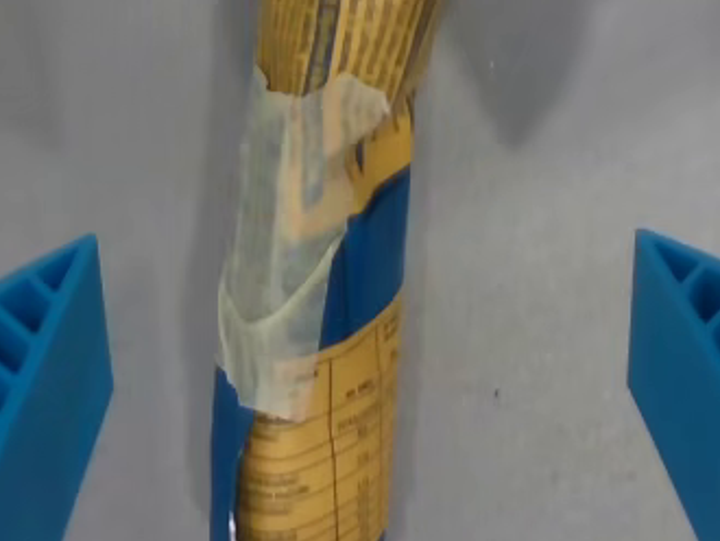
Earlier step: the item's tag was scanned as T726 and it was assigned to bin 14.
- Give the depth of the point at (450, 347) relative to the camera. Give it in millimeters. Leave out the unit.
= 256
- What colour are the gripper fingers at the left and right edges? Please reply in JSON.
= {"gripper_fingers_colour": "blue"}
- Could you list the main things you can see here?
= a taped printed roll, two gripper fingers, a grey surface
- How far away from the viewer does the spot at (337, 265) sit? Give it in millimeters. Leave out the unit.
= 213
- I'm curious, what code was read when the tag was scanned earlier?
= T726
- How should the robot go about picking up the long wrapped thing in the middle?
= grip it gently across its narrow width
